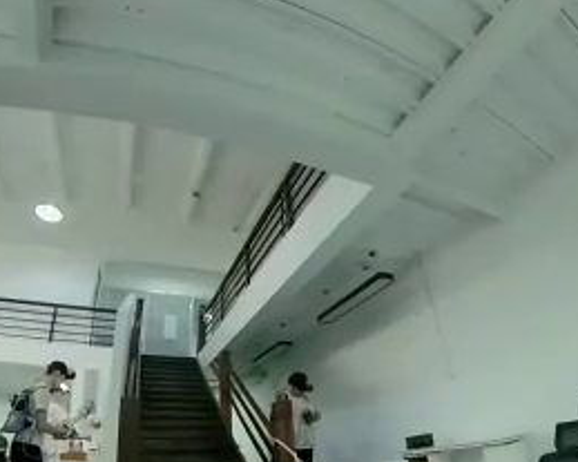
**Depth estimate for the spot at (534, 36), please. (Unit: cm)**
Approximately 141.0 cm.

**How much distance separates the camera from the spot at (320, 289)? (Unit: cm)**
Approximately 376.3 cm.

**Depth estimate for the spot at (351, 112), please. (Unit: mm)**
Approximately 1952 mm.

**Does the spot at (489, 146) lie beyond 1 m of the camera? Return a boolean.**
True

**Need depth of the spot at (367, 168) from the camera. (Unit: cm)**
Approximately 198.7 cm.

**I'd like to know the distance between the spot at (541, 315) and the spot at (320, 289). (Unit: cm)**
Approximately 225.5 cm.

